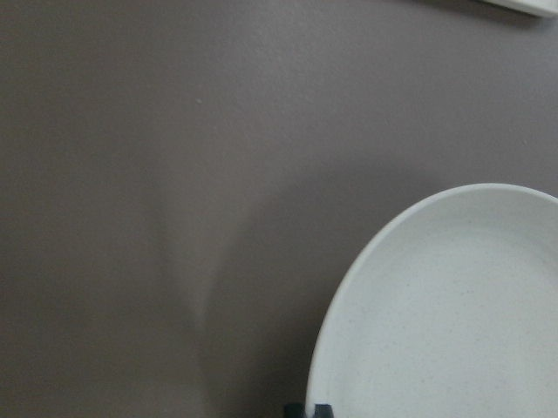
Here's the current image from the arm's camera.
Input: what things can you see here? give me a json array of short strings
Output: ["off-white dish or lid", "grey-brown surface", "edge of a white object", "dark gripper tips"]
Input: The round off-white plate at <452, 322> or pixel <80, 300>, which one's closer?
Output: pixel <80, 300>
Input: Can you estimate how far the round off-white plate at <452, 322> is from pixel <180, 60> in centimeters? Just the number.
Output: 18.8
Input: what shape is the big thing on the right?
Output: round
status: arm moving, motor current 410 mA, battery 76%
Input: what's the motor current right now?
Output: the motor current is 410 mA.
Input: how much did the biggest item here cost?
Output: can't tell from the photo
